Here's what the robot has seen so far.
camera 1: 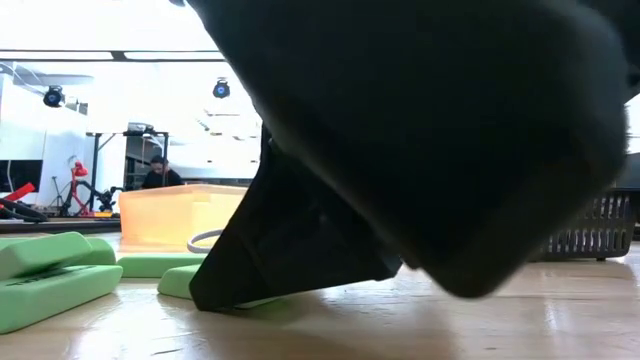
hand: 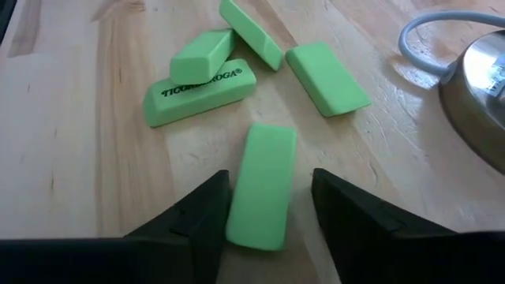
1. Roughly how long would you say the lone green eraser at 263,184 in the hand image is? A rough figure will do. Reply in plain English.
5 cm or so.
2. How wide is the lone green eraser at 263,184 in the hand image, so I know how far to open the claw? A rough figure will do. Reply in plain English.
About 2 cm, judging by the image.
